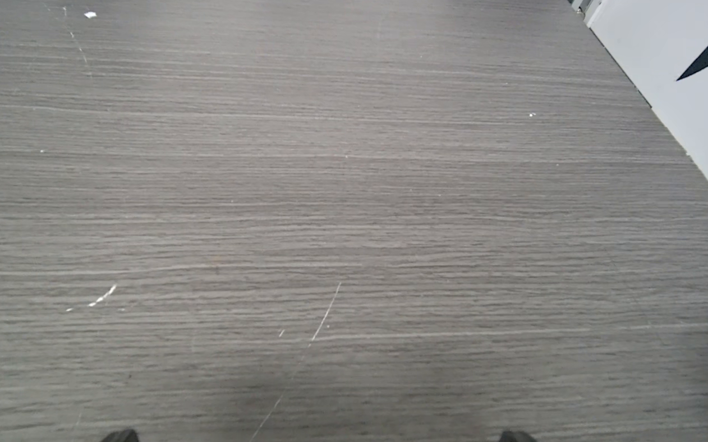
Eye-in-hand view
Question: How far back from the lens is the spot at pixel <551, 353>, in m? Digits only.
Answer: 0.162

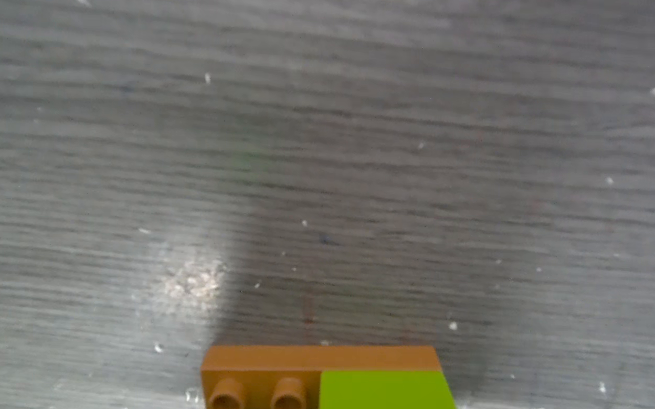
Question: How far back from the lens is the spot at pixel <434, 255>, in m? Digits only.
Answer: 0.088

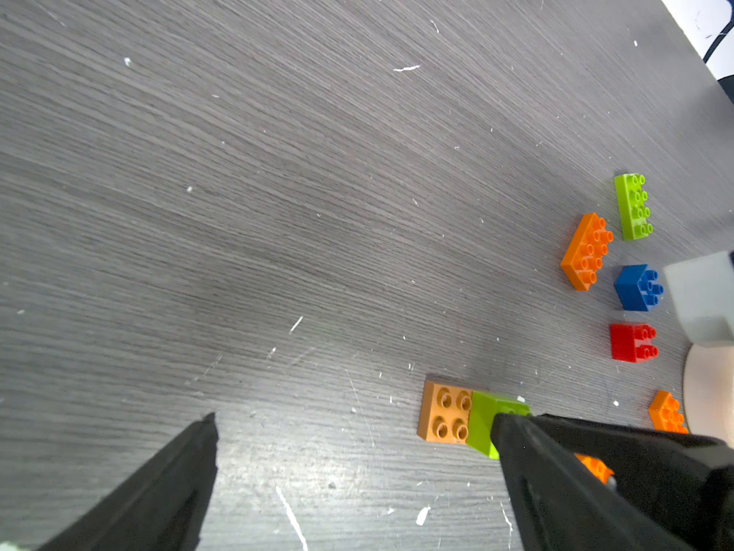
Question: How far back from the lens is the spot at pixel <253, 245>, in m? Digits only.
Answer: 0.155

